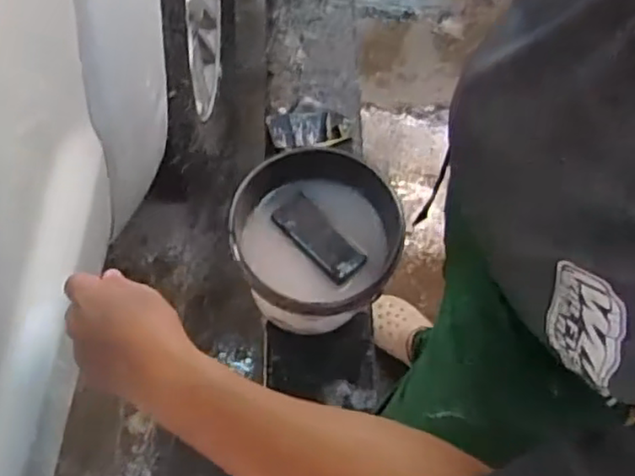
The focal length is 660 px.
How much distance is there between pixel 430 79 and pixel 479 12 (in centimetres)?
30.1

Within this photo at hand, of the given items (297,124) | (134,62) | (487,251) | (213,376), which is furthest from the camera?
(297,124)

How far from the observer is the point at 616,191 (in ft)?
1.017

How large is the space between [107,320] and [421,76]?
4.590ft

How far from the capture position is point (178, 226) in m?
1.525

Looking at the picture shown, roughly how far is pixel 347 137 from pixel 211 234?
0.510 m

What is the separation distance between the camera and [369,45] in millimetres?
1733

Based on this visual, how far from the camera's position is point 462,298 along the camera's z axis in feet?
2.108

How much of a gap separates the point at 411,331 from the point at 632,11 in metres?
1.202

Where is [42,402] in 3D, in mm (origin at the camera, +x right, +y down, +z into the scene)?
(-262, 157, 626)

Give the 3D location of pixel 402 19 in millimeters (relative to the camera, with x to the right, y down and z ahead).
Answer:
(235, -602, 1815)

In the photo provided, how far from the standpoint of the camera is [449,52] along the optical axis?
1780 mm

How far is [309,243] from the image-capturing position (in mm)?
945

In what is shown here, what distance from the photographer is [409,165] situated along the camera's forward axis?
1.680 m

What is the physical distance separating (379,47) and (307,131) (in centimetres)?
65.9

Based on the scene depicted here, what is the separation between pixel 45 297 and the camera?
58.5 cm

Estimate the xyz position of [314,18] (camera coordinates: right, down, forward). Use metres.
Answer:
(-0.007, -0.430, 1.291)

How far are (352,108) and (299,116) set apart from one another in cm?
10.3

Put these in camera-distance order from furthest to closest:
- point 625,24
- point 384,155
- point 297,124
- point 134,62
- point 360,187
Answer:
point 384,155
point 297,124
point 360,187
point 134,62
point 625,24

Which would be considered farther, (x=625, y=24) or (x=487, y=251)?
(x=487, y=251)

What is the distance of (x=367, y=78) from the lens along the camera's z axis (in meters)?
1.713

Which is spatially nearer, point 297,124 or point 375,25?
point 297,124

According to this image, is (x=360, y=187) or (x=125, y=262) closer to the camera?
(x=360, y=187)
